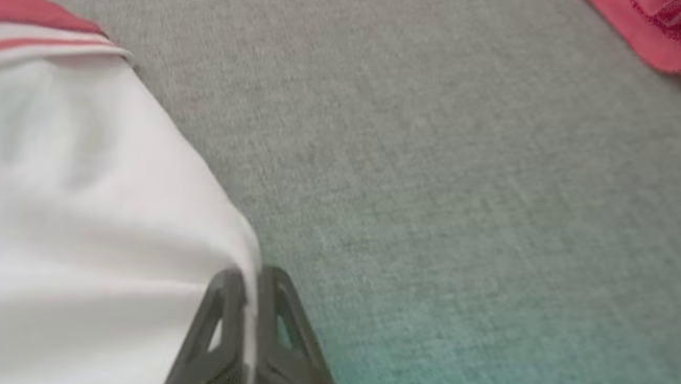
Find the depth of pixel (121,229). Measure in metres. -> 0.106
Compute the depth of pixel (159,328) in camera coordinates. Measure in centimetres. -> 9.5
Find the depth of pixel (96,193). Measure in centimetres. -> 11.2
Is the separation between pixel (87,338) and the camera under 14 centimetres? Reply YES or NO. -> YES
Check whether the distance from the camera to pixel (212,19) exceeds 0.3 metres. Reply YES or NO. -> NO
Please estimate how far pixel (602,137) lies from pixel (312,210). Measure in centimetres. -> 7.5
